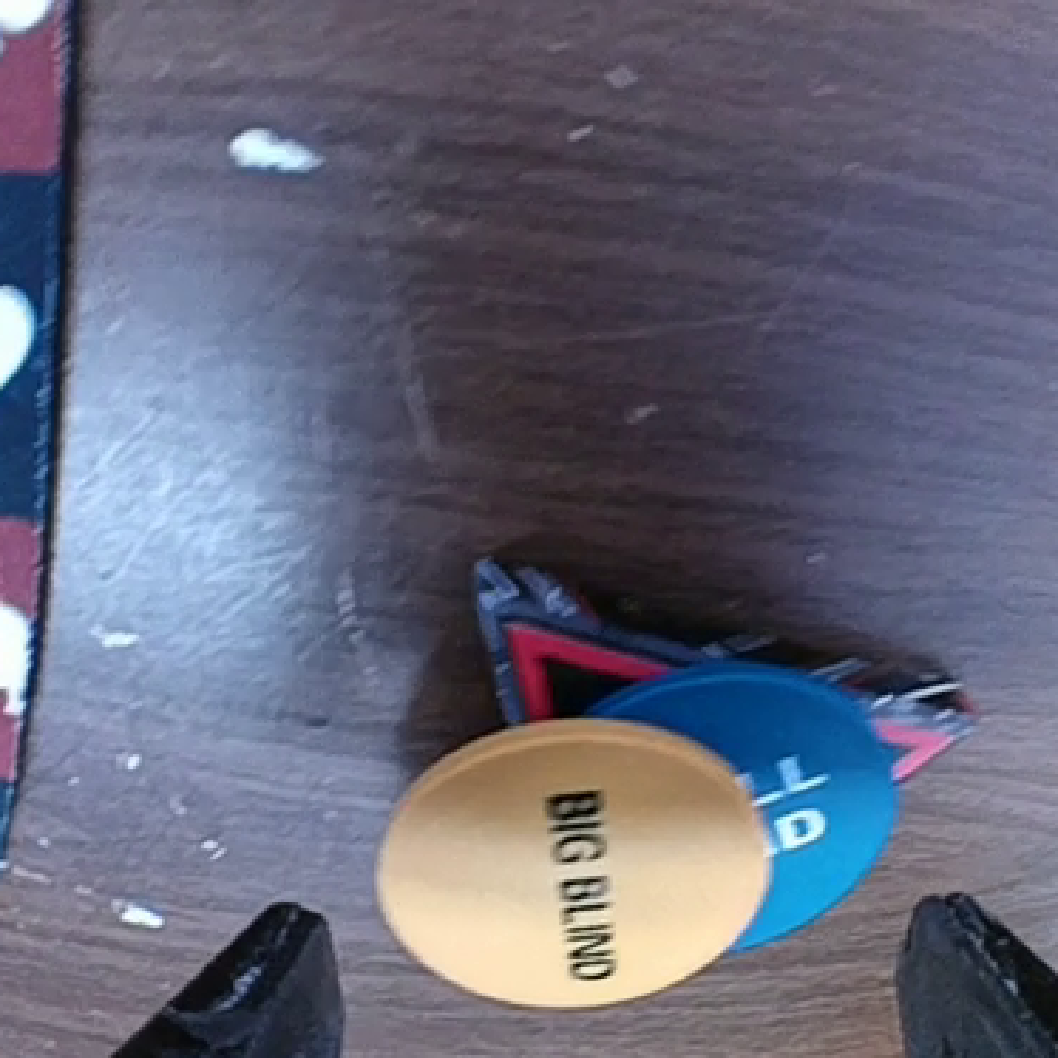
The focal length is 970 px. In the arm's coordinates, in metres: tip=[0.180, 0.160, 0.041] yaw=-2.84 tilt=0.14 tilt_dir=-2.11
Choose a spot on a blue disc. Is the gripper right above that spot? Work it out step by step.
Blue disc: at (815, 767)
Going straight down, the gripper lands at: (608, 869)
Error right in the image ~ 0.026 m
Error up in the image ~ 0.007 m
Image right, in the arm's axes = (cos(yaw), sin(yaw)) = (cos(-2.84), sin(-2.84)) = (-0.955, -0.297)
Image up, in the arm's axes = (-sin(yaw), cos(yaw)) = (0.297, -0.955)
Move = error right * image right + error up * image up = 0.026 * (-0.955, -0.297) + 0.007 * (0.297, -0.955) = (-0.023, -0.014) m
Target = tip + move = (0.180, 0.160) + (-0.023, -0.014) = (0.157, 0.146) m
Length of the move = sqrt((-0.023)**2 + (-0.014)**2) = 0.027 m
Lined up (within 0.02 m)? 0.027 >= 0.02, so no
